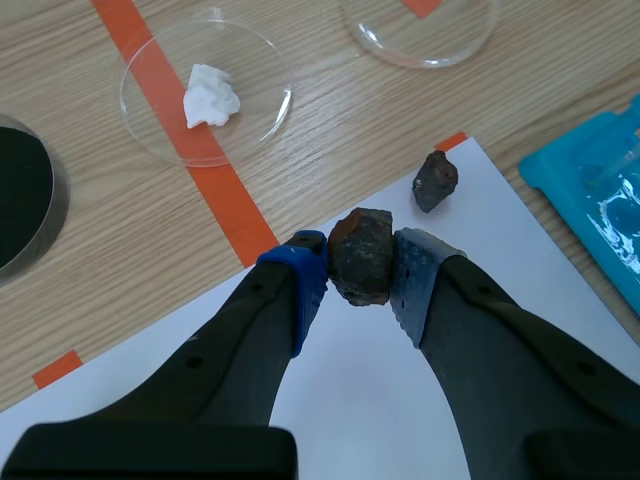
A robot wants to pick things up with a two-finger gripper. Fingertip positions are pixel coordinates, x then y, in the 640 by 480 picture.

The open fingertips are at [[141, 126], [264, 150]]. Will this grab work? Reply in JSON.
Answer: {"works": false, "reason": "slips"}

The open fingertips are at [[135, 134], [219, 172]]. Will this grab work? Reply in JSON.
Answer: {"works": false, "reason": "misses"}

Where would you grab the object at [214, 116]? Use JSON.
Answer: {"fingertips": [[168, 101], [259, 105]]}

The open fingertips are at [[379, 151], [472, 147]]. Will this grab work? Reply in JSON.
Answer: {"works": false, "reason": "slips"}

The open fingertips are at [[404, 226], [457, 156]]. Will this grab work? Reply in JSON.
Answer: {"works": true}

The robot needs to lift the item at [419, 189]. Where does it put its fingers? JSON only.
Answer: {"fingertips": [[395, 165], [463, 213]]}

